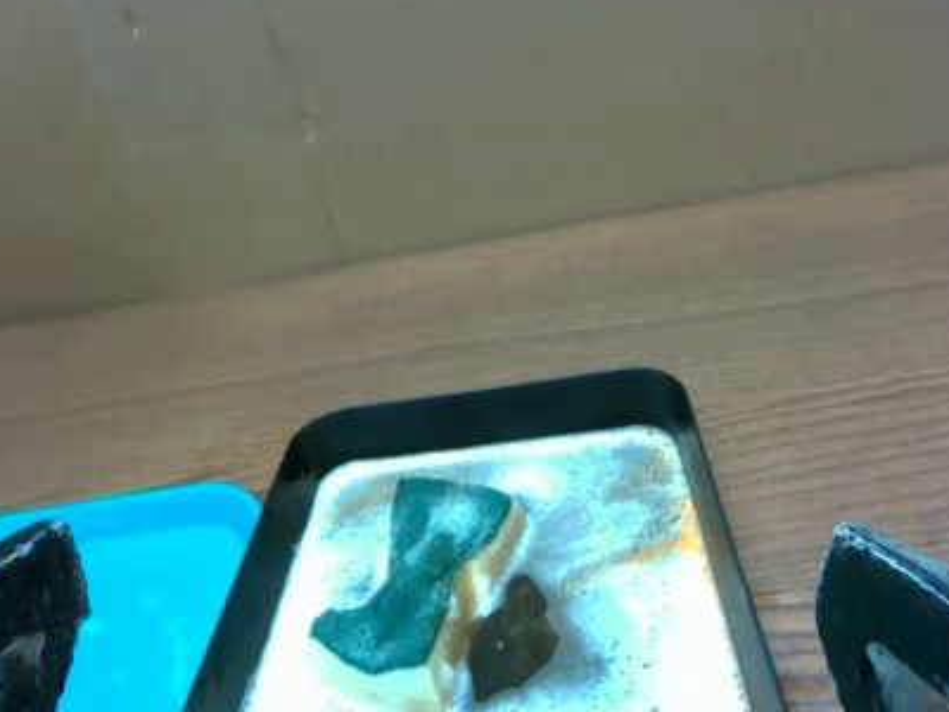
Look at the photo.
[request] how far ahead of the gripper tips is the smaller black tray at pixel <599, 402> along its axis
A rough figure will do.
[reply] 24 cm
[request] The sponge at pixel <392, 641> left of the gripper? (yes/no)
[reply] Yes
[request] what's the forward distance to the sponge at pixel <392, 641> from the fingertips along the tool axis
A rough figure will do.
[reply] 12 cm
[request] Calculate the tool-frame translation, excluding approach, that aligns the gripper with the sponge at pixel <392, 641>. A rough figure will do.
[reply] Left by 2 cm, down by 15 cm
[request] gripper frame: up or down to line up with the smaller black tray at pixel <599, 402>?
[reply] Down
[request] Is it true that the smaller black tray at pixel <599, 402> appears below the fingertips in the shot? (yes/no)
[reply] No
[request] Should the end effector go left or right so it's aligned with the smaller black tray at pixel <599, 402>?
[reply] Right
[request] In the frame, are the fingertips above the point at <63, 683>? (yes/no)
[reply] Yes
